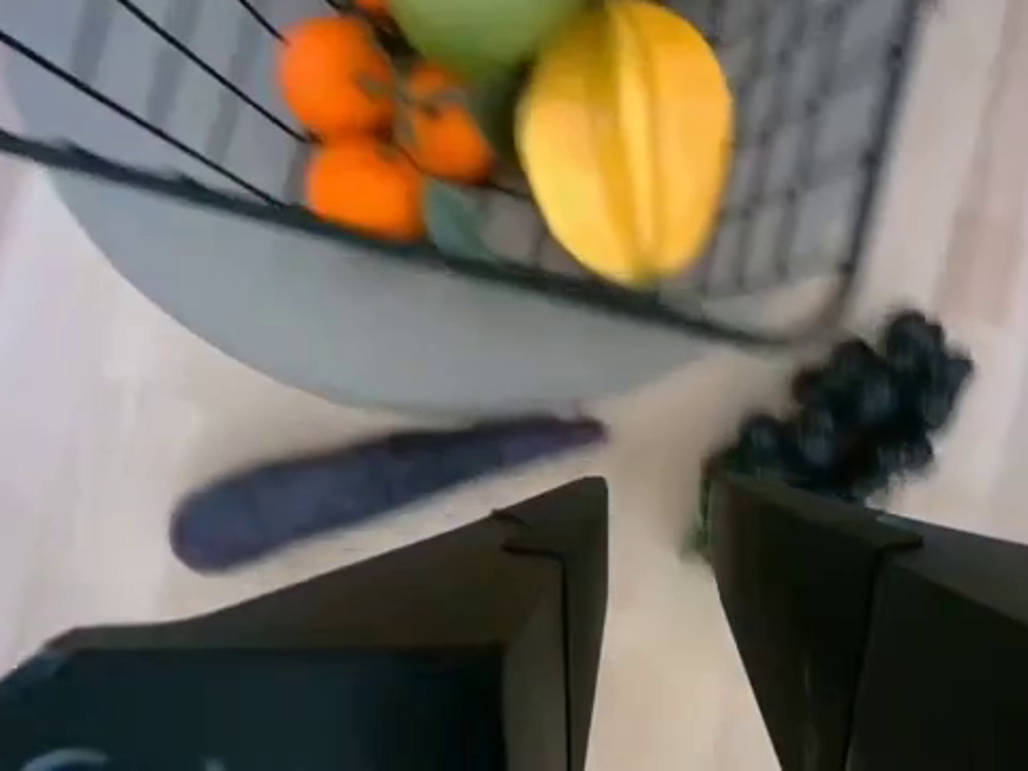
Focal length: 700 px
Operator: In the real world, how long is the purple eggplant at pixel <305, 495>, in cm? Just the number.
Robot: 17
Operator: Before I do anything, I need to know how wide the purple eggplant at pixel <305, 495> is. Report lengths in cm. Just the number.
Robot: 3
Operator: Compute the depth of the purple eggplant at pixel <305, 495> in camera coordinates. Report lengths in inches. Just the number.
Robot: 12
